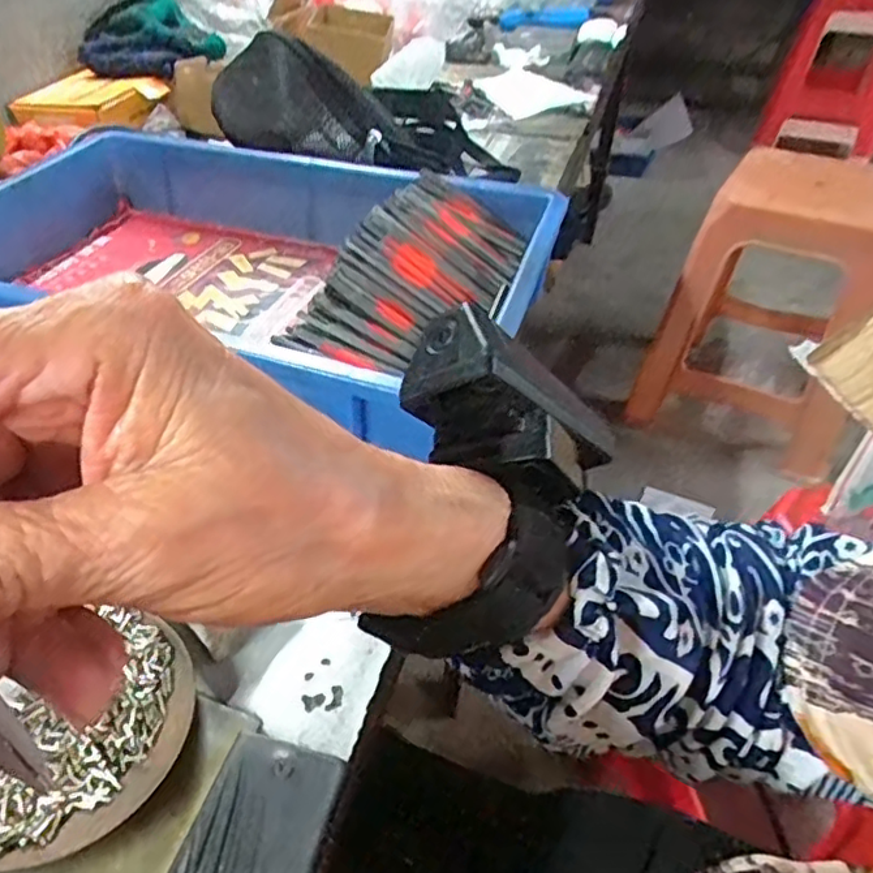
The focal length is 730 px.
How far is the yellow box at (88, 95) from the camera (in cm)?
84.2
